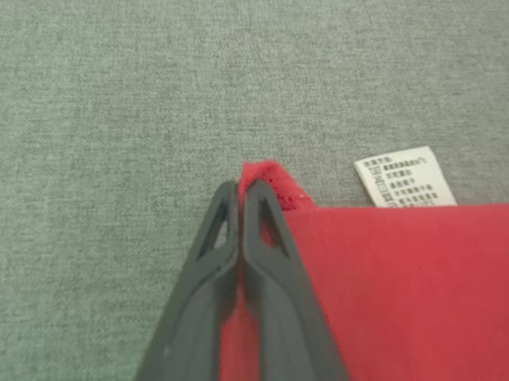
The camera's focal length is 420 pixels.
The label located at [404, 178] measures 1.7 cm across.
